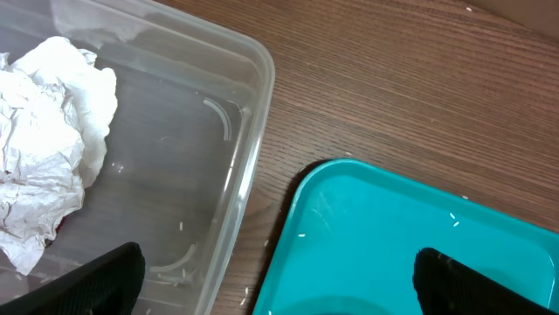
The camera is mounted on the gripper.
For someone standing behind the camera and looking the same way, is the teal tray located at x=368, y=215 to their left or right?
Right
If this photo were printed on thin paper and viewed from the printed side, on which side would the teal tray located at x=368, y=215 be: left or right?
Right
